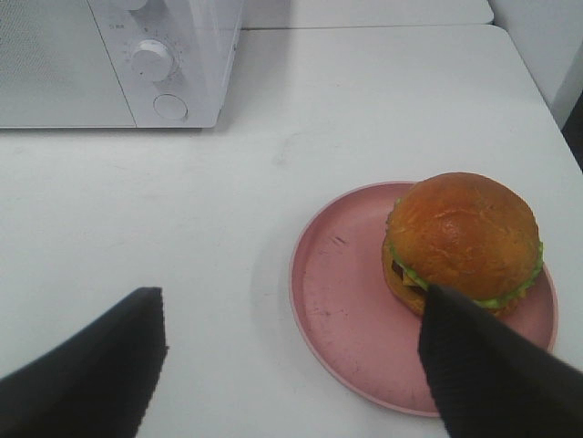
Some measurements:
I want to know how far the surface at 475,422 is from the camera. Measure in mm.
92
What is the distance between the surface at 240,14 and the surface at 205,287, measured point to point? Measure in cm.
43.9
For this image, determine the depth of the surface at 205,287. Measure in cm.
40.4
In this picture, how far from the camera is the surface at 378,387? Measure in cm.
33.4
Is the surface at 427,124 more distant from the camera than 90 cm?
no
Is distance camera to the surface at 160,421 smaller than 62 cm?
yes
